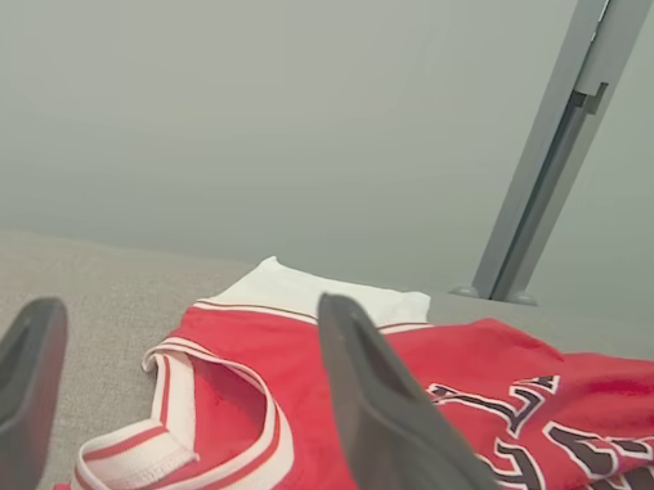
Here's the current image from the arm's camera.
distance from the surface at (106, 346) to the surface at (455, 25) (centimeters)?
The distance is about 51.4 cm.
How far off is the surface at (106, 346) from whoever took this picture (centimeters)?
The surface at (106, 346) sits about 33.2 cm away.
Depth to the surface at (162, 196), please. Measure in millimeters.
The surface at (162, 196) sits about 717 mm away.
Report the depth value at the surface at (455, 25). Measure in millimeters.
About 686 mm from the camera.
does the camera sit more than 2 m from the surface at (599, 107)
No.
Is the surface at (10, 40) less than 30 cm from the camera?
No.
